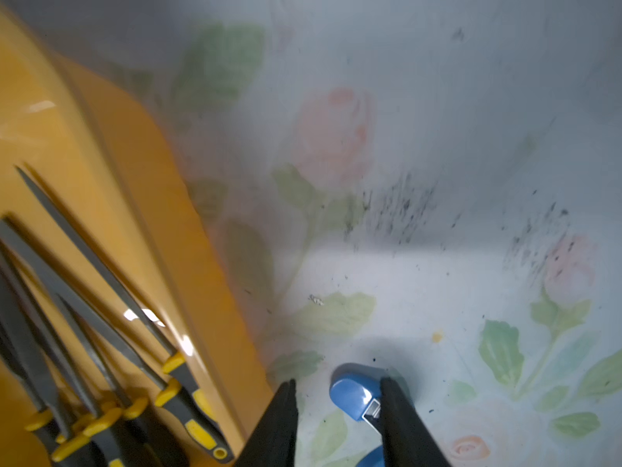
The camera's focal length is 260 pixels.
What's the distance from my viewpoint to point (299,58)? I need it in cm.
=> 12.9 cm
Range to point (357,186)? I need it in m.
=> 0.141 m
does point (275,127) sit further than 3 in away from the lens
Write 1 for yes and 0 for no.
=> 1
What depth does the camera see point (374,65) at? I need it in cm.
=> 12.8 cm
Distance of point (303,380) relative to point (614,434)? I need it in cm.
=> 23.6 cm
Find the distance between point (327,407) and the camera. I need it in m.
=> 0.173 m
